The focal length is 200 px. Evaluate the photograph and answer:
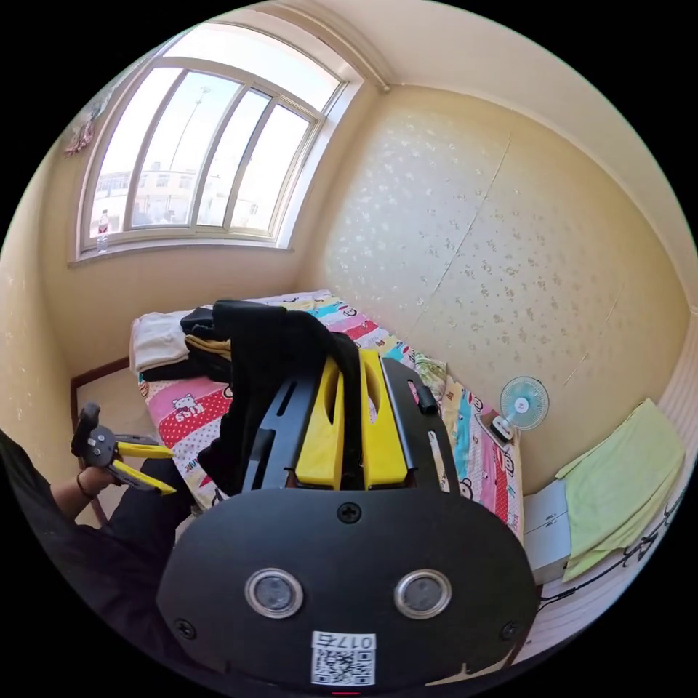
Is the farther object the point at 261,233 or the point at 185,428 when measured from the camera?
the point at 261,233

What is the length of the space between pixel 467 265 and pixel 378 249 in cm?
78.2

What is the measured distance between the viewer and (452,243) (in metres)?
1.33

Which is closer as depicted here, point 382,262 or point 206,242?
point 206,242

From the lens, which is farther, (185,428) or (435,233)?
(435,233)

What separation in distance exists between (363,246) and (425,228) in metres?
0.59

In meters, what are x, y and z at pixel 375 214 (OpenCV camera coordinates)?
(0.227, -1.270, 1.573)

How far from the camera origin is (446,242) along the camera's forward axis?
135.0 cm

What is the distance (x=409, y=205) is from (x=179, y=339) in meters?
1.85

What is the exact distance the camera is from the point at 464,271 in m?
1.34

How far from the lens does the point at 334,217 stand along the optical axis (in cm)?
178.2

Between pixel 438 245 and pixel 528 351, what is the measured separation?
109.2 centimetres

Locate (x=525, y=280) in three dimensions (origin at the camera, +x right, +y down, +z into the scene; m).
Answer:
(1.280, -0.551, 1.095)

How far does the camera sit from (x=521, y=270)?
3.582ft

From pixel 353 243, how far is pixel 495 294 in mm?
1326

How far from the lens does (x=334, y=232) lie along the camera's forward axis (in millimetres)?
1839

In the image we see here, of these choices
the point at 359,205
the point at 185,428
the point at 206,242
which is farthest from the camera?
the point at 359,205

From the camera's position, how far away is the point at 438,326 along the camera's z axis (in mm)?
1581

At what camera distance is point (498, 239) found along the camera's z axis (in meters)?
1.12

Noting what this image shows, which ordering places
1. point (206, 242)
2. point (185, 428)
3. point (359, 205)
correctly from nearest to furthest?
point (185, 428) < point (206, 242) < point (359, 205)

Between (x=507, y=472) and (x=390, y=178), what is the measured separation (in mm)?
2433

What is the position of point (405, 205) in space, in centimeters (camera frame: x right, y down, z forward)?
(46.5, -127.2, 141.2)

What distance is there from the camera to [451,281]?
142.6 centimetres
